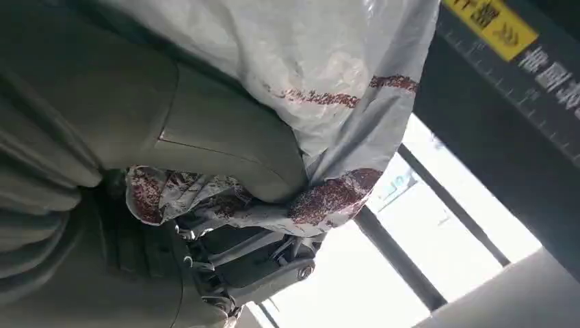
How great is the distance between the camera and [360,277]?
2.67 meters

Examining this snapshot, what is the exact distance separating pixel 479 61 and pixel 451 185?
2.70 meters

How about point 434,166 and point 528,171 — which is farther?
point 434,166

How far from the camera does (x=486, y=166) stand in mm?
210

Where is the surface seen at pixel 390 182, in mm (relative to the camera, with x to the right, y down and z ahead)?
(927, 147, 2752)

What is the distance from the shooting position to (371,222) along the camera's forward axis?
2728 millimetres

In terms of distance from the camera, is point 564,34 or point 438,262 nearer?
point 564,34

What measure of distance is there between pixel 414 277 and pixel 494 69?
2.72 m

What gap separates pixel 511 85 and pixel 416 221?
2.68m

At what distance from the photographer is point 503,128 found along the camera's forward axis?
0.666 feet

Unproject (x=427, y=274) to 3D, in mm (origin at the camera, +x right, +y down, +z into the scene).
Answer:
(1189, 942, 2561)

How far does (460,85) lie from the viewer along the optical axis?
0.21m

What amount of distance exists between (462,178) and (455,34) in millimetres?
2698

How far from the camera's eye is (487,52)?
7.96 inches

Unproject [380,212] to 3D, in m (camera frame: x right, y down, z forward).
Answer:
(0.832, 0.430, 2.732)

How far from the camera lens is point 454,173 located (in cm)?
256.0

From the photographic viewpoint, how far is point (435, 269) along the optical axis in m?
2.55

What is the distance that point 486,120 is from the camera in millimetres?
206

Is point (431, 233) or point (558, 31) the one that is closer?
point (558, 31)

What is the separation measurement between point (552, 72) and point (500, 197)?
0.09 metres

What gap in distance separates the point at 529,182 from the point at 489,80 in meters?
0.08
